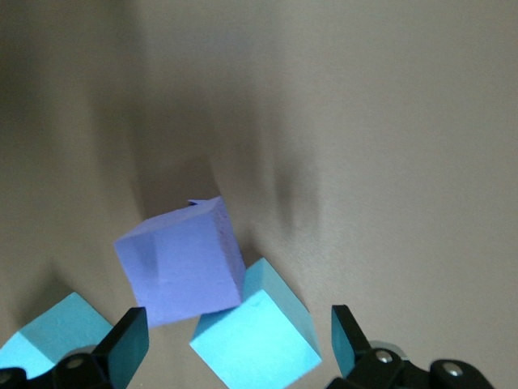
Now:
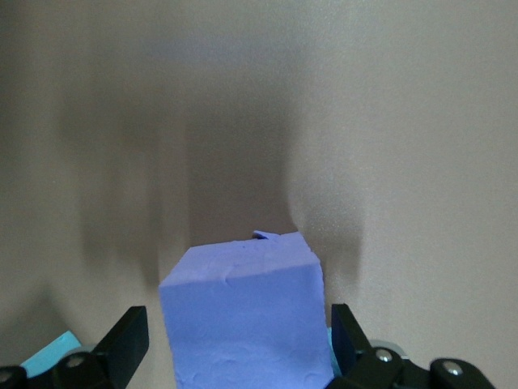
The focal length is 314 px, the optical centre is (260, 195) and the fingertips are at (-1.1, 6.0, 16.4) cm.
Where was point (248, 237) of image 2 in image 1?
[185, 205]
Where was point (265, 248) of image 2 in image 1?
[192, 210]
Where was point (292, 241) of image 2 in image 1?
[210, 202]
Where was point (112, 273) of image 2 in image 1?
[96, 246]
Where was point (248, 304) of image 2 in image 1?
[171, 244]
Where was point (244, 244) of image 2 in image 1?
[180, 210]
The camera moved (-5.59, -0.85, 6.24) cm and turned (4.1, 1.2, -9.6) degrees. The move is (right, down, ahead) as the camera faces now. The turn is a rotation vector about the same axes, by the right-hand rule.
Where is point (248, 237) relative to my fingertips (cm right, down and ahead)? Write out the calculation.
Same point in image 1: (185, 205)
Lens distortion: small
Without the rotation = (185, 205) rotated by (-4.1, -1.2, 9.6) degrees = (175, 214)
Disparity in x = 175 - 248 = -73 px
Pixels from centre = 175 - 260 = -85 px
Depth = (focal length × move right - pixels from centre × move ahead) / disparity = (314 × (-5.59) - (-85) × 6.24) / (-73) = (-1755.26 - (-530.4)) / (-73) = -1224.86 / (-73) = 16.8 cm
Right of the camera = (x - centre x) × depth / focal length = (248 - 260) × 16.8 / 314 = -0.6 cm
Down from the camera = (y - centre y) × depth / focal length = (237 - 195) × 16.8 / 314 = 2.2 cm
Offset = (right, down, depth) - fingertips = (-0.6, 2.2, 16.8) - (-1.1, 6.0, 16.4) = (0.5, -3.8, 0.4) cm
Is that point where the fingertips would close? no
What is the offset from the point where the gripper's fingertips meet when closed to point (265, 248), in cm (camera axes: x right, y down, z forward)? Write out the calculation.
Same point in image 1: (192, 210)
Lens distortion: small
Without the rotation = (192, 210) rotated by (-4.1, -1.2, 9.6) degrees = (181, 220)
Disparity in x = 181 - 265 = -84 px
Pixels from centre = 181 - 260 = -79 px
Depth = (focal length × move right - pixels from centre × move ahead) / disparity = (314 × (-5.59) - (-79) × 6.24) / (-84) = (-1755.26 - (-492.96)) / (-84) = -1262.3 / (-84) = 15.0 cm
Right of the camera = (x - centre x) × depth / focal length = (265 - 260) × 15.0 / 314 = 0.2 cm
Down from the camera = (y - centre y) × depth / focal length = (248 - 195) × 15.0 / 314 = 2.5 cm
Offset = (right, down, depth) - fingertips = (0.2, 2.5, 15.0) - (-1.1, 6.0, 16.4) = (1.3, -3.5, -1.4) cm
Is that point where the fingertips would close? no
